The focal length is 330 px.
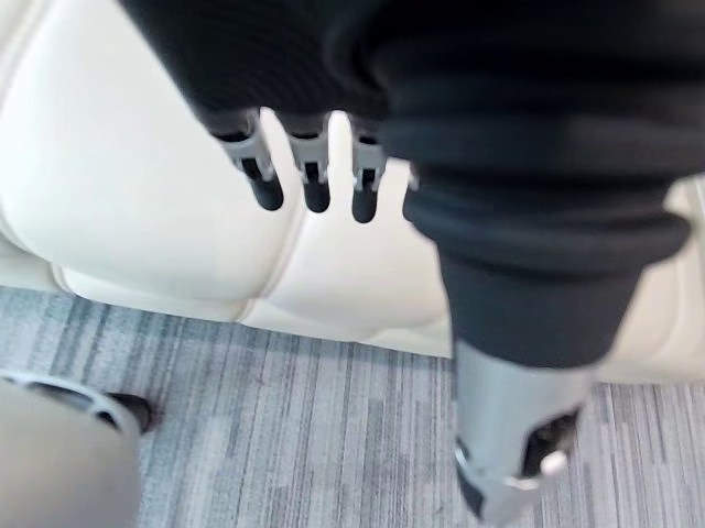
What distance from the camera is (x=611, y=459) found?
890mm

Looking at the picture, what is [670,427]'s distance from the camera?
105.0 cm

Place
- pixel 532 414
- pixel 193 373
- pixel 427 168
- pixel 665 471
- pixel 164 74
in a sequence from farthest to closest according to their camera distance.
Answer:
pixel 665 471, pixel 193 373, pixel 164 74, pixel 532 414, pixel 427 168

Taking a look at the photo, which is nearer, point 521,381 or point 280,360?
point 521,381

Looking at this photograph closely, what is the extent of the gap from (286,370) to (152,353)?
205 millimetres

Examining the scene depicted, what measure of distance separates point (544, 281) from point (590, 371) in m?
0.029

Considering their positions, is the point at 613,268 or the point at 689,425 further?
the point at 689,425

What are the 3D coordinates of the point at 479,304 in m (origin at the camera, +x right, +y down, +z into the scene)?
(0.023, 0.006, 0.064)

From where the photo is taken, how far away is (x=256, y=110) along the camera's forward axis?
7.4 centimetres

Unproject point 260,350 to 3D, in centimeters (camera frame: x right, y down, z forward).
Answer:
(-17.1, 12.9, 56.6)

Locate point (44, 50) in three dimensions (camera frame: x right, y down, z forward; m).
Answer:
(-0.184, -0.131, 0.190)

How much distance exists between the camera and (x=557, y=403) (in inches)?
2.84

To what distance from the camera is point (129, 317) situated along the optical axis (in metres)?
0.497

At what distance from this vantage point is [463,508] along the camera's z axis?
2.188 feet

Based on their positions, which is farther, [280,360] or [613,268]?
[280,360]

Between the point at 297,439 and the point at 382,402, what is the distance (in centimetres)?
17.4

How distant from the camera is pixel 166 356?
1.652 feet

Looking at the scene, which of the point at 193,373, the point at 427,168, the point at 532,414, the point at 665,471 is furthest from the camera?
the point at 665,471

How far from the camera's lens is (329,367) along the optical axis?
614mm

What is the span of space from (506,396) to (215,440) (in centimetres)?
54.8

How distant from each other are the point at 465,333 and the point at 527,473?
0.160ft

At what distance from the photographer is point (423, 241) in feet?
0.955

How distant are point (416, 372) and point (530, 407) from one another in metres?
0.651
